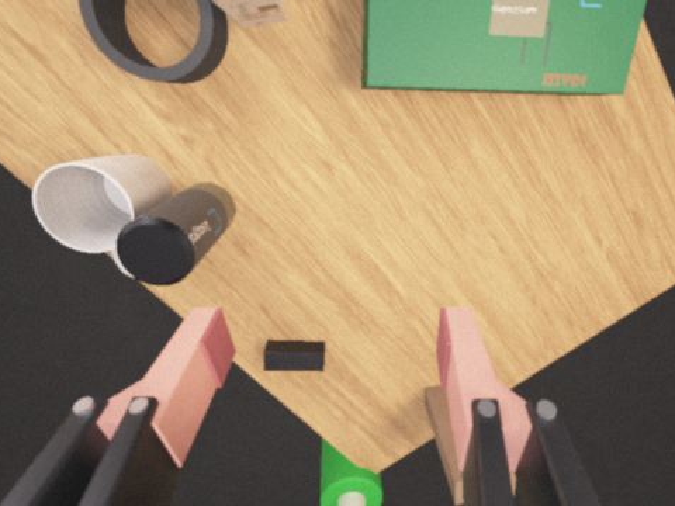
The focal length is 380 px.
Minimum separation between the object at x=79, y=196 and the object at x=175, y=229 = 0.007 m
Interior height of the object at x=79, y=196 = 0.086 m
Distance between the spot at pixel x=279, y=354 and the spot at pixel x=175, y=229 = 0.218 m
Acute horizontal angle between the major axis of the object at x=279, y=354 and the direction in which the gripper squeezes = 7°
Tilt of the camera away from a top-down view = 21°
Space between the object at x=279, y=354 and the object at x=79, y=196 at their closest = 0.146 m
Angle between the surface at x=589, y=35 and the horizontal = 0°
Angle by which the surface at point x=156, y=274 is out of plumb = 89°
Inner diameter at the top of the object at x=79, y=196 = 0.068 m
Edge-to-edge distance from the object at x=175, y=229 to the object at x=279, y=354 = 0.142 m
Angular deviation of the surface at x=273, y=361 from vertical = 90°
